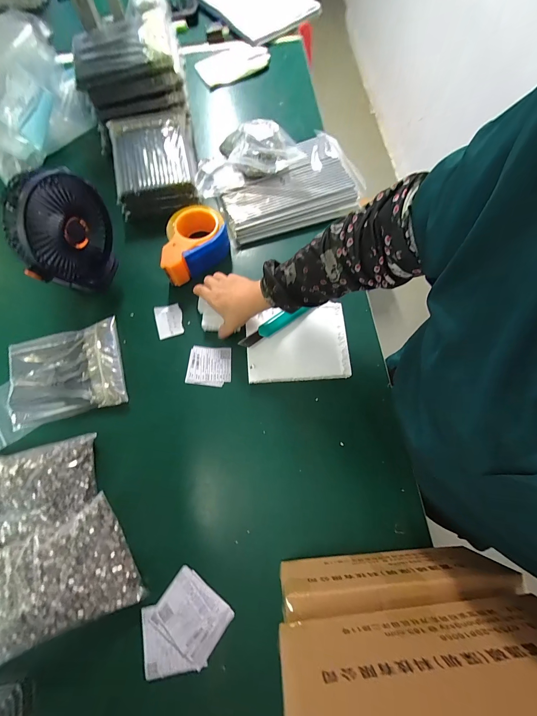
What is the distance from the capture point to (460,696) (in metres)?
0.181

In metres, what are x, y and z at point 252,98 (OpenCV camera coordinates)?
(-0.041, -0.616, 0.705)

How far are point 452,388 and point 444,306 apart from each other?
0.066 metres

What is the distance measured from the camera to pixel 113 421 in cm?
45.3

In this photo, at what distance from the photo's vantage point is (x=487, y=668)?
8.01 inches

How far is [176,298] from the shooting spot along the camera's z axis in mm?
527

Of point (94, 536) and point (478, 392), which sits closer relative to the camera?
point (478, 392)

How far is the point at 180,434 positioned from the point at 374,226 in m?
0.393

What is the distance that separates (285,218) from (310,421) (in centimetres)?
39.3

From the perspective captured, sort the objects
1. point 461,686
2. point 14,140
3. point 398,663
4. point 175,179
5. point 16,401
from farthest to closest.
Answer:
point 14,140 → point 175,179 → point 16,401 → point 398,663 → point 461,686

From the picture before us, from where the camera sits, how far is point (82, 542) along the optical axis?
367 mm

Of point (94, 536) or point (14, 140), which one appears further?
point (14, 140)

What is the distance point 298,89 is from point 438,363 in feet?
2.515

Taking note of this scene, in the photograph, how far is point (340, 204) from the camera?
58.0 cm

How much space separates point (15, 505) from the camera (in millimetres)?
381

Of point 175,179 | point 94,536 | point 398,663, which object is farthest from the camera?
point 175,179

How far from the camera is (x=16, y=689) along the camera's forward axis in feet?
1.105

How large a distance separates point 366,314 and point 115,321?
0.453m

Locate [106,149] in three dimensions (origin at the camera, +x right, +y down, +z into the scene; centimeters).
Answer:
(-34.7, -44.3, 62.4)

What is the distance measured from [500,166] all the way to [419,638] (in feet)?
1.176

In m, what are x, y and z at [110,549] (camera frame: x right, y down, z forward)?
(-0.216, 0.263, 0.373)

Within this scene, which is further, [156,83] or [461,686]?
[156,83]

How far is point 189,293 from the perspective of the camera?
52.9cm
